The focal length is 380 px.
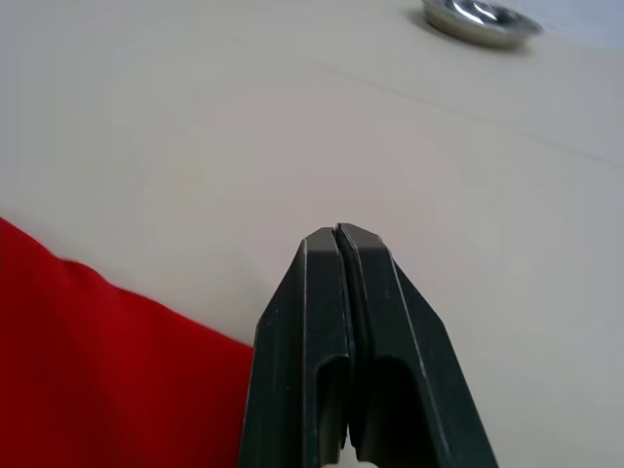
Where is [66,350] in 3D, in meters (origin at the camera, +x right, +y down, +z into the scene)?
(-0.066, 0.032, 0.102)

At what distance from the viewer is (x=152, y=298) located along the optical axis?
4.89 inches

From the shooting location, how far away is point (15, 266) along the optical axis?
0.116m

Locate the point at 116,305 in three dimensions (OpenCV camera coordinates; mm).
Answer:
(-59, 22, 115)

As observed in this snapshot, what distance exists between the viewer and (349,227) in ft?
0.292

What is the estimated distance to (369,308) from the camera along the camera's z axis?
0.203 ft

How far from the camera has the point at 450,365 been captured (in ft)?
0.192

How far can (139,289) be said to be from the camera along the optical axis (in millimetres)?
126

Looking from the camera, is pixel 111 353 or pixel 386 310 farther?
pixel 111 353

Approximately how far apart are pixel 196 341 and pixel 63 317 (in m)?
0.038

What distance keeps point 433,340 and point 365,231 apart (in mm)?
32

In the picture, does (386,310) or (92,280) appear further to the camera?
(92,280)

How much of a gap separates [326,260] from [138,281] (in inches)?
3.31

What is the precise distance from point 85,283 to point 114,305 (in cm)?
1.3

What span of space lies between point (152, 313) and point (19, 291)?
39 millimetres

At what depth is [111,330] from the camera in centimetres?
10.8

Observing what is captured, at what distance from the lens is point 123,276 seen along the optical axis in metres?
0.129

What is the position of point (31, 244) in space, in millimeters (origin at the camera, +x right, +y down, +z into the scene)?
(-92, 4, 123)

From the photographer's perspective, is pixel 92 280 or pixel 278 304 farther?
pixel 92 280

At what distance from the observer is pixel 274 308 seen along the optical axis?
0.066 meters

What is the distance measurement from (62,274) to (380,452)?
10.8 cm
